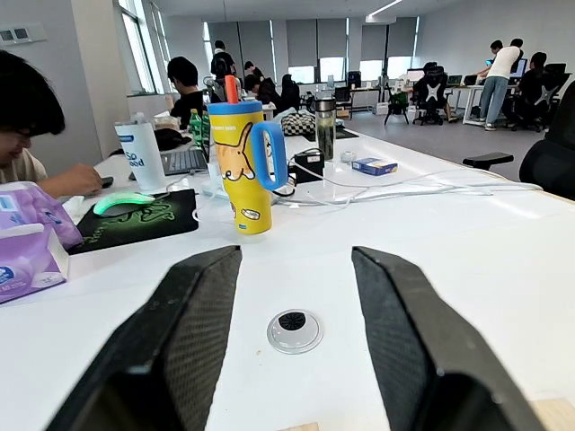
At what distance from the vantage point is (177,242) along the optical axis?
45.7cm

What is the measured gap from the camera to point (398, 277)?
0.227 feet

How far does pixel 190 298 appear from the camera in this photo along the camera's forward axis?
63 millimetres

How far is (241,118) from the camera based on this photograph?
379mm

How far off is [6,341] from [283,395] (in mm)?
307

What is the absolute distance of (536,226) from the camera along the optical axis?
42.4 cm

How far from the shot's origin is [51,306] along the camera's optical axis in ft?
1.09

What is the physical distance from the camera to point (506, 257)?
360 mm

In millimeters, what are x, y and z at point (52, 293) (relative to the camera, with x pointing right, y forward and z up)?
(-318, 358, -78)

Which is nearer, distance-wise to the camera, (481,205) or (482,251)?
(482,251)

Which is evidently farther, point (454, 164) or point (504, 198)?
point (454, 164)

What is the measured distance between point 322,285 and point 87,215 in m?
0.55

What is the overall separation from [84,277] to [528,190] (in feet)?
2.62

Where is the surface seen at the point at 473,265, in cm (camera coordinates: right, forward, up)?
(23.2, 34.9, -4.0)

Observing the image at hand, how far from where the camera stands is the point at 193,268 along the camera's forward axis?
73 millimetres

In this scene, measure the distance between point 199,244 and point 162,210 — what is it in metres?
0.20

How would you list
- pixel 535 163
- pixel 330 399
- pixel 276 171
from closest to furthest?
1. pixel 330 399
2. pixel 276 171
3. pixel 535 163

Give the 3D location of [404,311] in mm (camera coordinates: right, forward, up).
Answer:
(25, 60, -17)

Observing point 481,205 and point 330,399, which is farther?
point 481,205

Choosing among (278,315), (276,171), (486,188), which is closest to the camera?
(278,315)

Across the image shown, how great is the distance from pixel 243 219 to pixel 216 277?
38.1cm

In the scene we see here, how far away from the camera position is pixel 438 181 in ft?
2.04

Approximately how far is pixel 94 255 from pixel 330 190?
0.47 metres
